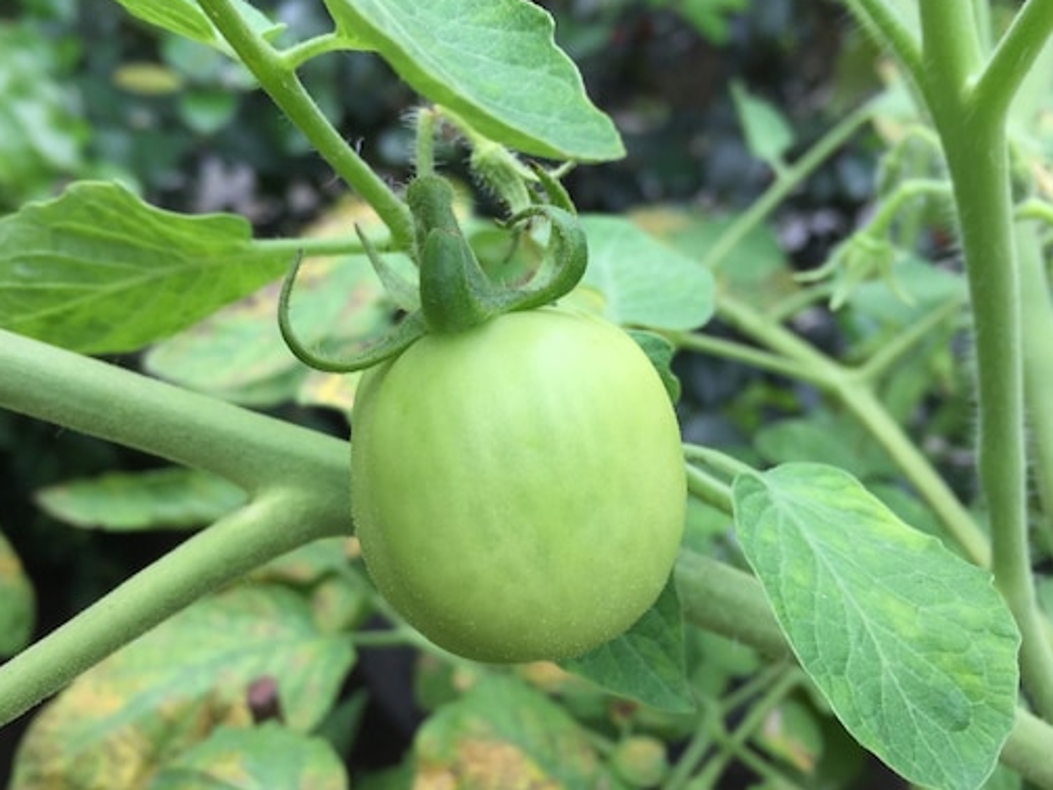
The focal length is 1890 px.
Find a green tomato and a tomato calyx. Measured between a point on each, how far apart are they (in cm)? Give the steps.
Green tomato: pixel (519, 483), depth ≈ 21.1 cm
Tomato calyx: pixel (454, 272), depth ≈ 21.5 cm
Gap across the image ≈ 2.5 cm
Depth gap = 21.5 - 21.1 = 0.4 cm
Total distance = √(gap across the image² + depth gap²) = √(2.5² + 0.4²) = 2.5 cm
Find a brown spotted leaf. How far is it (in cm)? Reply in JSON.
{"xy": [174, 701], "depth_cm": 34.6}
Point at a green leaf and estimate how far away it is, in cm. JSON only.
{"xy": [105, 270], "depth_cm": 26.3}
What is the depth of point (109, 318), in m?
0.270
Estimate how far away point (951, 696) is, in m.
0.222
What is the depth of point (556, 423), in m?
0.211
